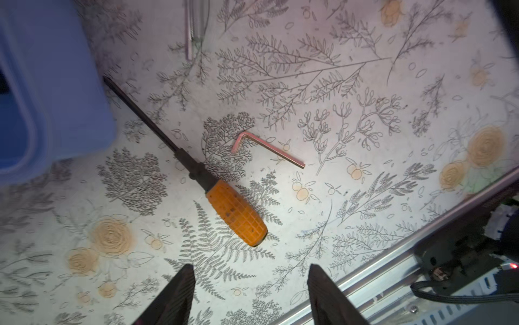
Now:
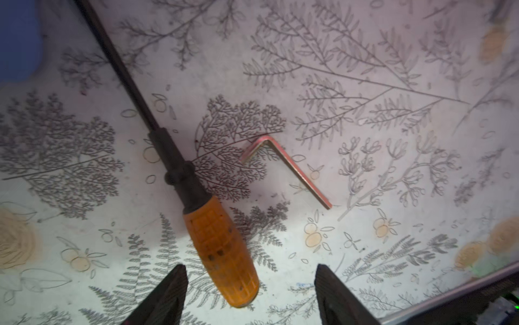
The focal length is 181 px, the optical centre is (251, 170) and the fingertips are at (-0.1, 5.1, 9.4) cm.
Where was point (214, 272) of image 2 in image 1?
[233, 224]
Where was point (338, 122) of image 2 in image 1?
[290, 107]
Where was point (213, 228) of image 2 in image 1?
[224, 196]
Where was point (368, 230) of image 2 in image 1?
[344, 177]
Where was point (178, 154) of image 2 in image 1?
[193, 160]
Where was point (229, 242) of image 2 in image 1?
[236, 201]
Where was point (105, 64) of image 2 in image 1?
[144, 123]
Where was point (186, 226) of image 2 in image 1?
[209, 202]
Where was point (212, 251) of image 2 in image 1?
[227, 210]
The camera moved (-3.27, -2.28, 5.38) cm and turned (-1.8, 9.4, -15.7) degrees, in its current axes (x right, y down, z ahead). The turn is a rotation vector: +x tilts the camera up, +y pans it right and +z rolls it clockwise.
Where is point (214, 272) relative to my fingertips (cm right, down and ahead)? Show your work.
Same point in image 1: (233, 224)
Lens distortion: small
Corrected for the turn = (233, 224) rotated by (1.8, -9.4, 15.7) degrees = (189, 209)
Disparity in y = 209 - 272 = -63 px
Pixels from centre = 209 - 170 = 39 px
Depth = (focal length * move down - pixels from centre * move ahead) / disparity = (181 * (-2.28) - 39 * 5.38) / (-63) = (-412.68 - 209.82) / (-63) = -622.5 / (-63) = 9.9 cm
Right of the camera: about -2.0 cm
Down from the camera: about 5.2 cm
Offset = (right, down, depth) - fingertips = (-2.0, 5.2, 9.9) - (-0.1, 5.1, 9.4) = (-1.9, 0.1, 0.5) cm
Would the fingertips close on that exact spot? yes
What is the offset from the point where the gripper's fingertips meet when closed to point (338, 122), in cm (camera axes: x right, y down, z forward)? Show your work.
Same point in image 1: (290, 107)
Lens distortion: small
Corrected for the turn = (290, 107) rotated by (1.8, -9.4, 15.7) degrees = (276, 111)
Disparity in x = 276 - 338 = -62 px
Pixels from centre = 276 - 251 = 25 px
Depth = (focal length * move right - pixels from centre * move ahead) / disparity = (181 * (-3.27) - 25 * 5.38) / (-62) = (-591.87 - 134.5) / (-62) = -726.37 / (-62) = 11.7 cm
Right of the camera: about 5.6 cm
Down from the camera: about -2.9 cm
Offset = (right, down, depth) - fingertips = (5.6, -2.9, 11.7) - (-0.1, 5.1, 9.4) = (5.7, -8.0, 2.3) cm
Would the fingertips close on that exact spot? no
